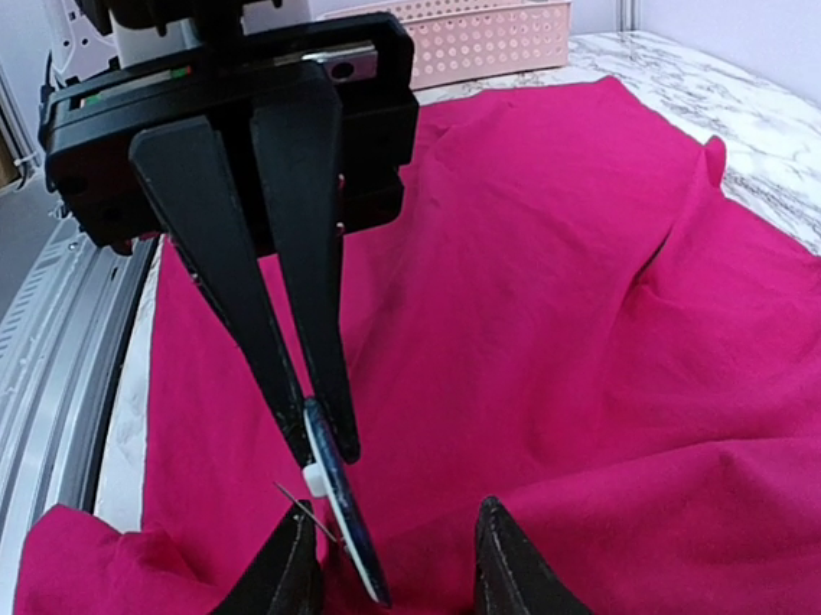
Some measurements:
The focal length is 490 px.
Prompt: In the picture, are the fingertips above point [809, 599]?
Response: Yes.

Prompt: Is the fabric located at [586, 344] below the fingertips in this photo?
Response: No.

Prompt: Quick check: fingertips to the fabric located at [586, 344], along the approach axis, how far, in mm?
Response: 110 mm.

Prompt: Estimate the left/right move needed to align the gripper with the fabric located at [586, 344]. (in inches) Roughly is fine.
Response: 3 in to the right.

